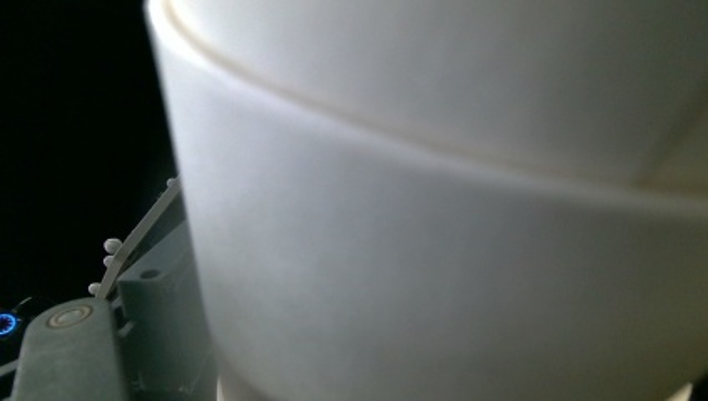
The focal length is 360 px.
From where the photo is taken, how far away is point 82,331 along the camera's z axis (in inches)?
2.52

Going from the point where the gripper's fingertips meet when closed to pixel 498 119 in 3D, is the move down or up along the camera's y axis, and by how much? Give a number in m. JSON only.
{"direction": "up", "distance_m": 0.017}

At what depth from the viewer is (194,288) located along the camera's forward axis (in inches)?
3.01

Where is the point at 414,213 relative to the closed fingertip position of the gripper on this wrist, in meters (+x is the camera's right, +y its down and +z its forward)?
(0.000, -0.005, -0.061)

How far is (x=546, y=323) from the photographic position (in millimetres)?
57

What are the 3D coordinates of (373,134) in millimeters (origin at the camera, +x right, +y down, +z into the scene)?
(3, -9, 49)

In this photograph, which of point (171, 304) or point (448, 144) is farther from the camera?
point (171, 304)

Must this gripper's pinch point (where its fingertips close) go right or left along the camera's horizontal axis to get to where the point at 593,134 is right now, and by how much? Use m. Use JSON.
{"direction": "right", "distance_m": 0.023}

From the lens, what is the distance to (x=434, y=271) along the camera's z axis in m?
0.054

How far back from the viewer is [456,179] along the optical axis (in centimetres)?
4.9

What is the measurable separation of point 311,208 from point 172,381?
5.4 cm

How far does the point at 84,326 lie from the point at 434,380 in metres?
0.063

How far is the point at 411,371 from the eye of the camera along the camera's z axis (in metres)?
0.061

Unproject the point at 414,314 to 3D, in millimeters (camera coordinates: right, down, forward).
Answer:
(10, 18, 57)

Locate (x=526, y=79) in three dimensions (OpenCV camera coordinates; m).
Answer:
(0.022, -0.015, 0.046)

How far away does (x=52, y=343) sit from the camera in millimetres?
61

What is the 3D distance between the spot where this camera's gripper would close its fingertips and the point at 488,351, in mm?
58

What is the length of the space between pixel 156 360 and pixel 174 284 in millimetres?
18

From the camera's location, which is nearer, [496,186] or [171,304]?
[496,186]

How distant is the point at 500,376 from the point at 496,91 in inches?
1.84

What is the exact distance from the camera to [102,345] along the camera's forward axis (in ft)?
0.201

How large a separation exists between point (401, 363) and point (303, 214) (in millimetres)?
30

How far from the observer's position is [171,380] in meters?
0.076

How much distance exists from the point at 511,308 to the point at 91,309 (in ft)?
0.249
